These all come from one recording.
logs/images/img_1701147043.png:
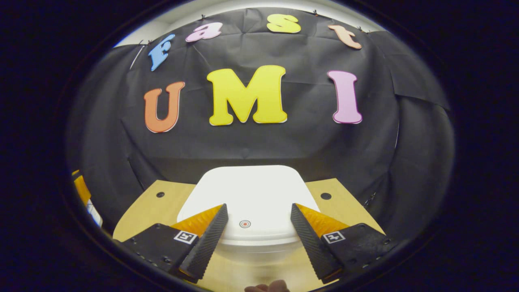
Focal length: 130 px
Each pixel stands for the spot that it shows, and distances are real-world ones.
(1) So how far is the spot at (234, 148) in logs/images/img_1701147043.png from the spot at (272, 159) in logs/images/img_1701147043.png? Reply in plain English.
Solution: Roughly 18 cm in a straight line.
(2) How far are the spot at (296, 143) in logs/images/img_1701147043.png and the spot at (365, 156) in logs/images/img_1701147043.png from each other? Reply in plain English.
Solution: Estimated: 44 cm.
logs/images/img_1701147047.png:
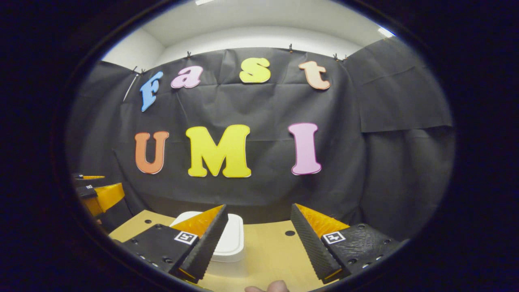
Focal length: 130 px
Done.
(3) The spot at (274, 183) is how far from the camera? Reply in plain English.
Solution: Roughly 64 cm from the viewpoint.
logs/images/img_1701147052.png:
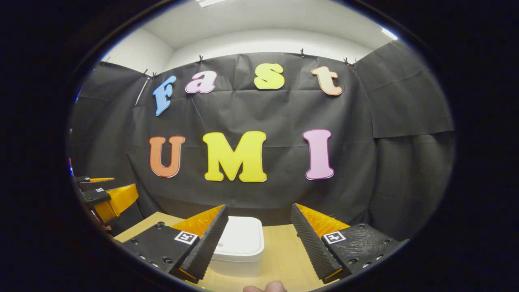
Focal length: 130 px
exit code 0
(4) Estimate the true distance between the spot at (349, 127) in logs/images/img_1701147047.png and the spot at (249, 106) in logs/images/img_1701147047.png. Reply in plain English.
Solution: Straight line: 60 cm.
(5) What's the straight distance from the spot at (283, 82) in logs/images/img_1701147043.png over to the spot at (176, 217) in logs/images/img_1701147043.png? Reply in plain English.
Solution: Roughly 80 cm.
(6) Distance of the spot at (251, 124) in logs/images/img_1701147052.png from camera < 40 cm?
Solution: nope
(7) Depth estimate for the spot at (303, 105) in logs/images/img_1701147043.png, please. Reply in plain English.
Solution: 50 cm, roughly.
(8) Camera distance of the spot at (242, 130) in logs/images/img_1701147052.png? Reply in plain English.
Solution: Somewhere near 69 cm.
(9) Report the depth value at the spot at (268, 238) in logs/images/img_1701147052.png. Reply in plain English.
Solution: The depth is 56 cm.
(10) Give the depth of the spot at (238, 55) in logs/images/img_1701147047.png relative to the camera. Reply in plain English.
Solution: The spot at (238, 55) in logs/images/img_1701147047.png sits about 66 cm away.
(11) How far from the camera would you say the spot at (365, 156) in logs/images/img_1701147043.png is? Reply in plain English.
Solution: Approximately 55 cm.
